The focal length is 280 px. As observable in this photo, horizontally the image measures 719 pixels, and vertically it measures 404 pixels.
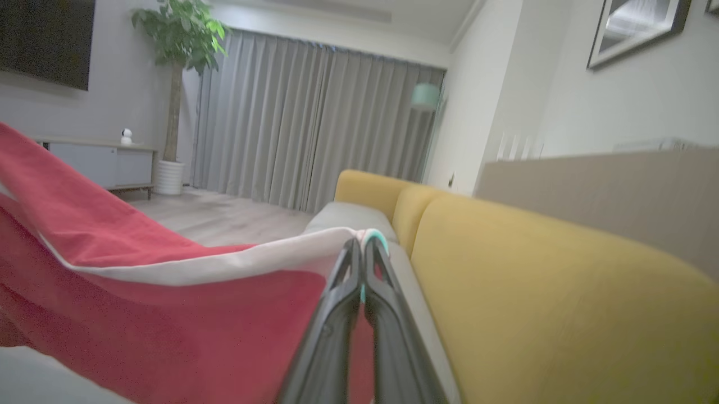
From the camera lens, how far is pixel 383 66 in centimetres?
340.4

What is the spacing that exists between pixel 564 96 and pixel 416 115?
221.9 cm

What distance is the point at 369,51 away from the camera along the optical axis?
331.8 cm

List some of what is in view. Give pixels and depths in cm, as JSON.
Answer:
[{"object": "plant", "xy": [180, 40], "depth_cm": 259.4}, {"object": "low cabinet", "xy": [101, 160], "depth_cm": 204.9}]

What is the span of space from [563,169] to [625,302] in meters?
0.710

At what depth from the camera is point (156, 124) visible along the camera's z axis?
114.73 inches

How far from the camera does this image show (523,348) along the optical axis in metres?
0.445

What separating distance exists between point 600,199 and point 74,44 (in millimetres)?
3212

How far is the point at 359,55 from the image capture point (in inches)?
133.56

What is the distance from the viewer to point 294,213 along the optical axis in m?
3.407

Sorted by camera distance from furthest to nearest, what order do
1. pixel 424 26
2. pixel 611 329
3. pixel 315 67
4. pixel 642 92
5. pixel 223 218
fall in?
1. pixel 315 67
2. pixel 424 26
3. pixel 223 218
4. pixel 642 92
5. pixel 611 329

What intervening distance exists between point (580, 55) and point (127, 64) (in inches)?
136.89

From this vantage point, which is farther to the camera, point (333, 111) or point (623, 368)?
point (333, 111)

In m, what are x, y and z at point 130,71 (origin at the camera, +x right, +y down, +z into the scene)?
(-2.143, -1.434, 2.484)

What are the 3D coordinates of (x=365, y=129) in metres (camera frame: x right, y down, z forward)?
(0.069, -1.220, 3.524)

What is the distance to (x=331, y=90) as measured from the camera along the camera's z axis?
11.364ft

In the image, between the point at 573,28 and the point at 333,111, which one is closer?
the point at 573,28

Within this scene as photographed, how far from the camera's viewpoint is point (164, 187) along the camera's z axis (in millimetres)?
2902
